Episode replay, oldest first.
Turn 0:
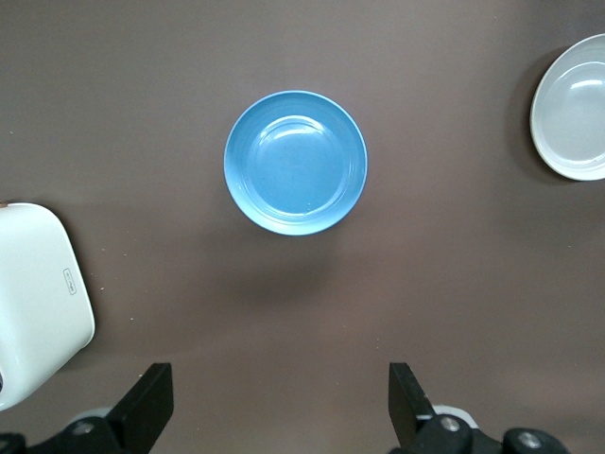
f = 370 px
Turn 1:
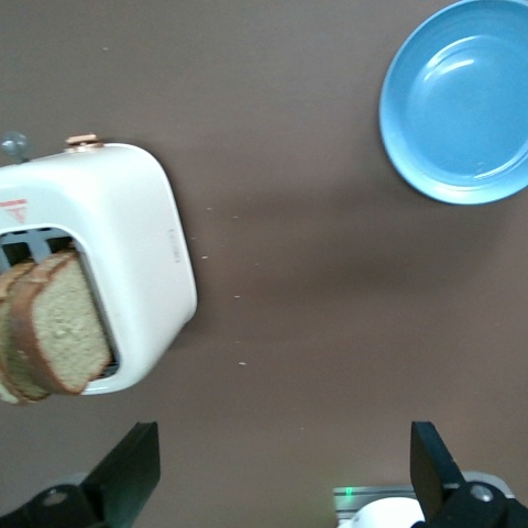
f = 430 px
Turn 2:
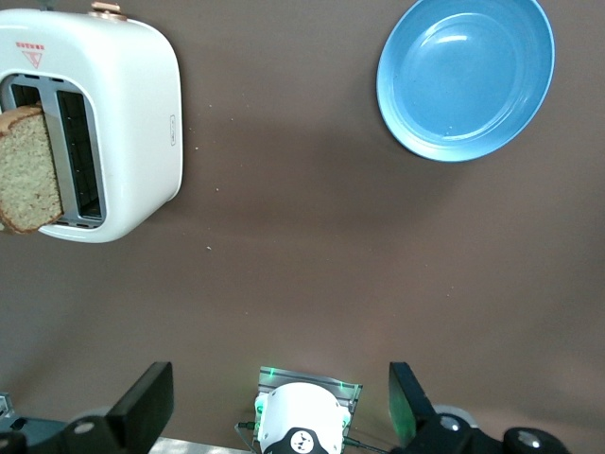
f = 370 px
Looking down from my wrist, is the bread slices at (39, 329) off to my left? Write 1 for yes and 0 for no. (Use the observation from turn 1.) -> 1
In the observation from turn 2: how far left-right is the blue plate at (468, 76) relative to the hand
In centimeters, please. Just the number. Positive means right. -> 20.7
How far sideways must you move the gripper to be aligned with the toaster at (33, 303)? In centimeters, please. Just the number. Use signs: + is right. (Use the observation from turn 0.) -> -31.6
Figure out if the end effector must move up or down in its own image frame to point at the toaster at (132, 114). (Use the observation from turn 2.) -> up
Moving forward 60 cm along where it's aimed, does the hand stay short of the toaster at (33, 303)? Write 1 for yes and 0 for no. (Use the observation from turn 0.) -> 0
